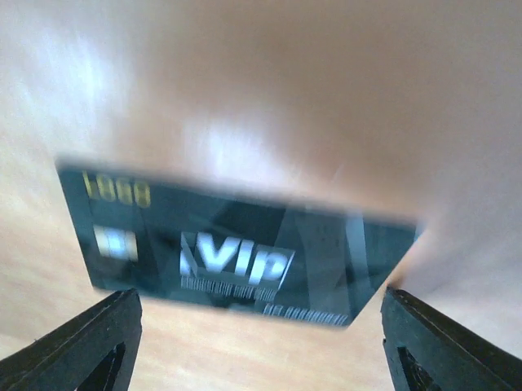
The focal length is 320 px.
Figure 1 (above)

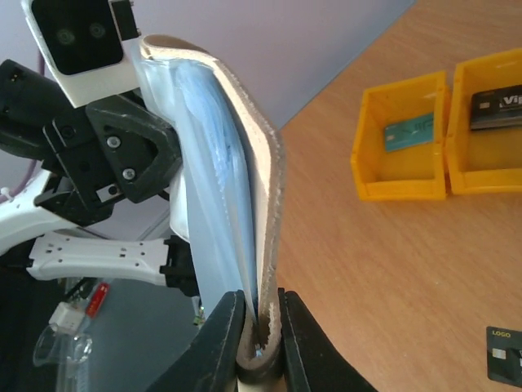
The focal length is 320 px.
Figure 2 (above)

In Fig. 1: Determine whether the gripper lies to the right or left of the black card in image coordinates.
right
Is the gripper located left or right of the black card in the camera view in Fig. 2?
left
